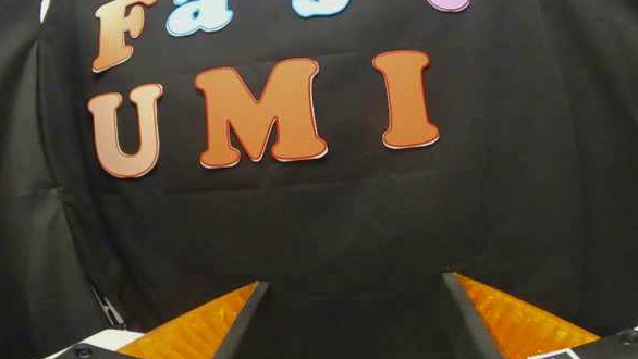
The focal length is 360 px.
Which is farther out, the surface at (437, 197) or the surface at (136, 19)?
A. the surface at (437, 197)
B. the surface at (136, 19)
B.
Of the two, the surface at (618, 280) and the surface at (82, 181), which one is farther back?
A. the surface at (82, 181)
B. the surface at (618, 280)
A.
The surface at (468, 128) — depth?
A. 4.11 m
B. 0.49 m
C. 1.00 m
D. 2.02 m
C.
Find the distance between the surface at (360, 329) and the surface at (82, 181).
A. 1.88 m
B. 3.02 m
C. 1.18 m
C.
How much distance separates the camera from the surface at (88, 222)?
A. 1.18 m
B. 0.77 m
A.
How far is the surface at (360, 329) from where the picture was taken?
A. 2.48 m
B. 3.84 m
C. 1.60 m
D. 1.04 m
D.
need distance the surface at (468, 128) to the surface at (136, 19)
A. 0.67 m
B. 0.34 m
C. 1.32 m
C.
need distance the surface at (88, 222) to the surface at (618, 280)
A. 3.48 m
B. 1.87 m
B.
